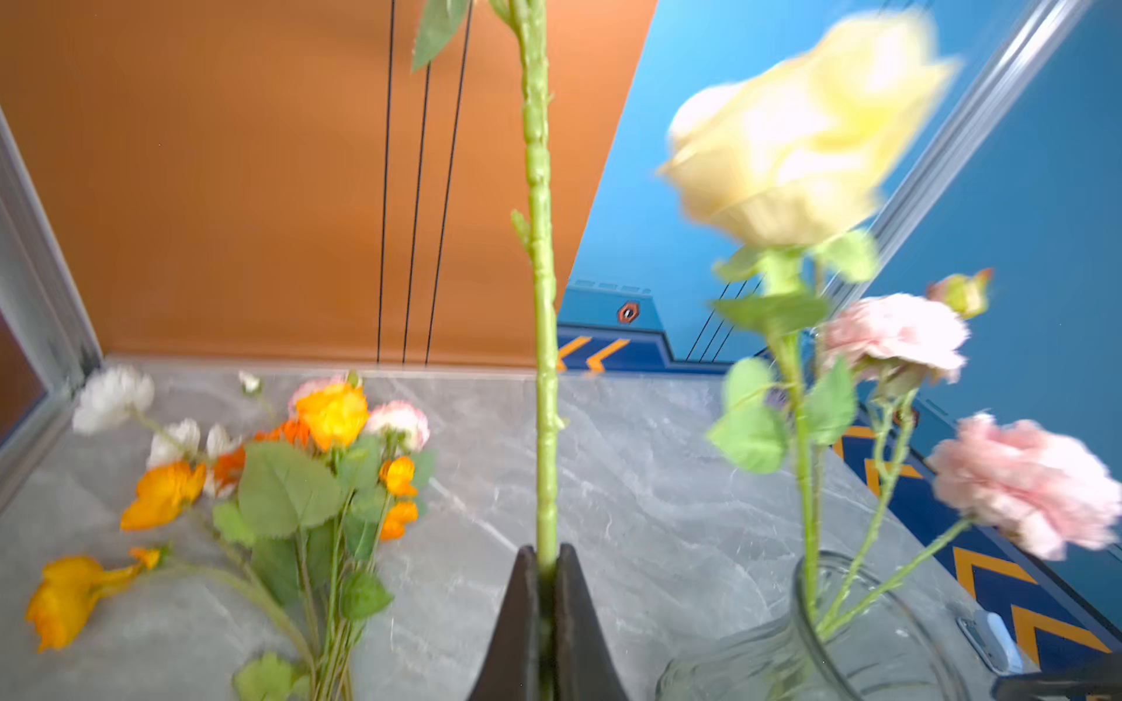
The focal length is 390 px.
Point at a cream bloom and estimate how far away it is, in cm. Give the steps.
Location: (789, 144)
Edges: (780, 63), (860, 222)
Size in pixels = sqrt((860 - 780)**2 + (222 - 63)**2) = 178 px
True size ~ 5.4 cm
Distance = focal length * true size / size in pixels = 390 * 5.4 / 178 = 11.8 cm
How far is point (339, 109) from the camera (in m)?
0.42
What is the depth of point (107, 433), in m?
0.41
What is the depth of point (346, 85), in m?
0.41
